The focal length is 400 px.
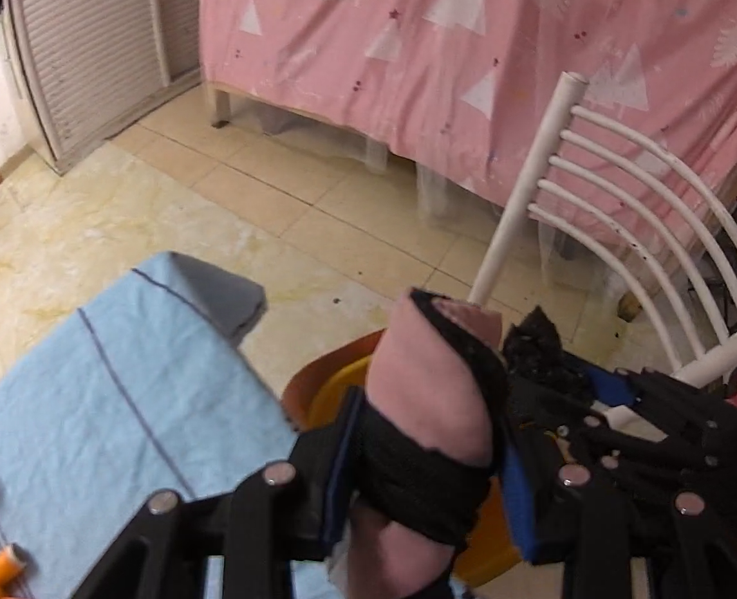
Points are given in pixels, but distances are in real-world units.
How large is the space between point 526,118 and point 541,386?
1.043 metres

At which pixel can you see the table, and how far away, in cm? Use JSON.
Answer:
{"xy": [118, 390], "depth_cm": 21.9}

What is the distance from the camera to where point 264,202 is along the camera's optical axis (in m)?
1.404

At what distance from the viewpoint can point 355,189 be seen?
1.465 metres

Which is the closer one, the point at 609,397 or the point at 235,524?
the point at 235,524

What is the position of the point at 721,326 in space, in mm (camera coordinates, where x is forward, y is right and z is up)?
(282, 351, -26)

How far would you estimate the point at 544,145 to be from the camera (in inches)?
16.00

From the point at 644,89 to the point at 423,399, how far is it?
1.201m

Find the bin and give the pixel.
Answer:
(336, 390)

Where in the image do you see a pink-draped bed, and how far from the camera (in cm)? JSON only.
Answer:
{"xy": [516, 30], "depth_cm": 83.1}

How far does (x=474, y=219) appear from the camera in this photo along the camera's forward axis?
4.616 ft

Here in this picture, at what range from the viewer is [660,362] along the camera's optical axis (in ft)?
3.619

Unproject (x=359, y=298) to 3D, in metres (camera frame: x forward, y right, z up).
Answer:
(1.196, -0.027, 0.002)

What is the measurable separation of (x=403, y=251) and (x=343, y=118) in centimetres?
50.8

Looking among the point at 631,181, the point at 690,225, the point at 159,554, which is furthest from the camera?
the point at 631,181

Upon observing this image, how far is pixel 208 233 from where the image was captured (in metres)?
1.309

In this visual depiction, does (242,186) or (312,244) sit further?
(242,186)

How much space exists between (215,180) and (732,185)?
69.55 inches

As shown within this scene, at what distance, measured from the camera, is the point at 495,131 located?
1.031m

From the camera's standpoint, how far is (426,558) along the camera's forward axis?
0.268 ft
